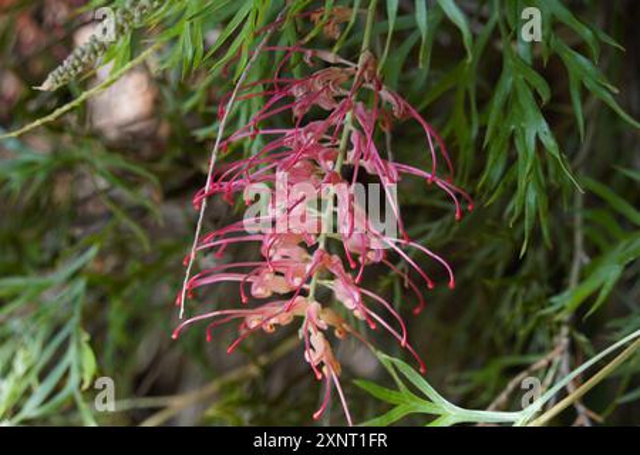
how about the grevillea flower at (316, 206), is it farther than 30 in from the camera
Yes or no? No
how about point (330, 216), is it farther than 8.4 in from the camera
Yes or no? Yes
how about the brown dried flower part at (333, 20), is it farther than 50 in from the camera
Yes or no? No
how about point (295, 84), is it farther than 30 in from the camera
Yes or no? No
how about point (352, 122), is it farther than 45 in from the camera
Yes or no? No
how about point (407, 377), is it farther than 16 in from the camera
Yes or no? Yes
